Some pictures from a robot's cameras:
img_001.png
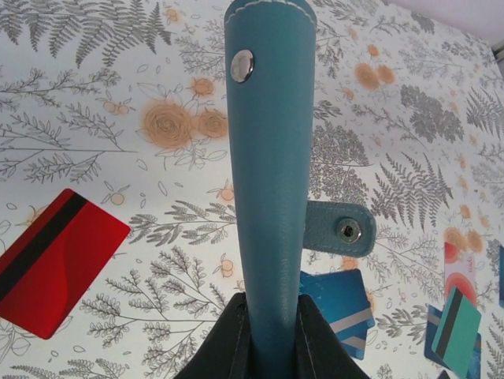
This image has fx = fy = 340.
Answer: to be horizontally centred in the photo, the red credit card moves right.
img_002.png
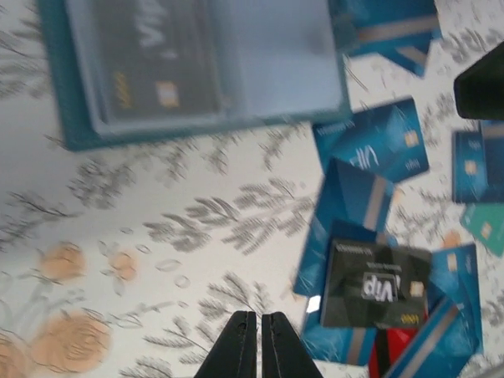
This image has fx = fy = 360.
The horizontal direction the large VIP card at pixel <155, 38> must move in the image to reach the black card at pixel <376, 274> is right.
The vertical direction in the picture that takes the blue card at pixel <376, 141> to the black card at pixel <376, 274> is down.
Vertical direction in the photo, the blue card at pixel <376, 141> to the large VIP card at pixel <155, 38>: up.
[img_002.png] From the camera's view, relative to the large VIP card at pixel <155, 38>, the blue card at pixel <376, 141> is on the right.
